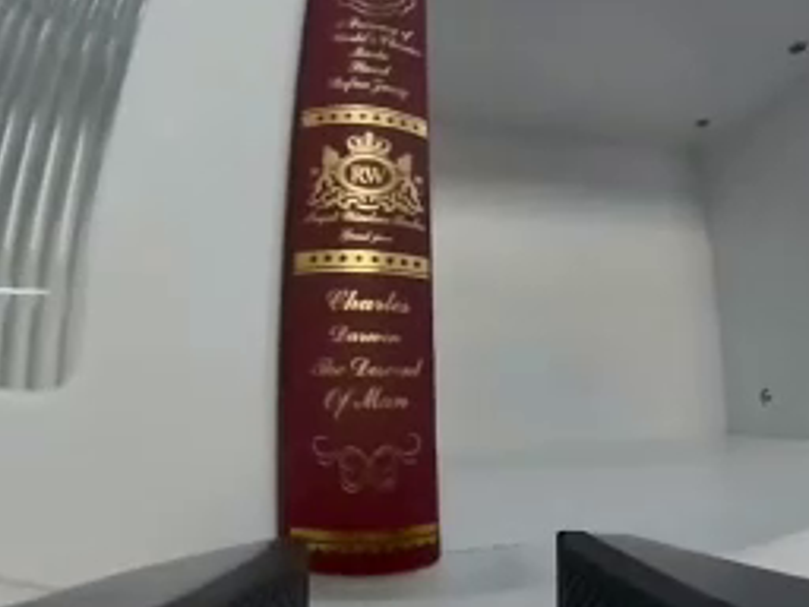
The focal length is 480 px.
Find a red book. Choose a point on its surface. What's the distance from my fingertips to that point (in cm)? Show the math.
Where the fingertips would meet: at (475, 520), depth ~ 11.0 cm
Red book: at (364, 248), depth ~ 14.0 cm
Ahead = object depth - fingertip depth = 14.0 - 11.0 = 3.0 cm
Right of the fingertips ~ -3.1 cm
Down from the fingertips ~ -6.9 cm
Distance = sqrt(ahead**2 + right**2 + down**2) = sqrt(3.0**2 + (-3.1)**2 + (-6.9)**2) = 8.1 cm
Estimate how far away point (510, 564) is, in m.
0.14
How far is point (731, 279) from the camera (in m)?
0.43
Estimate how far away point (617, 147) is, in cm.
46.1
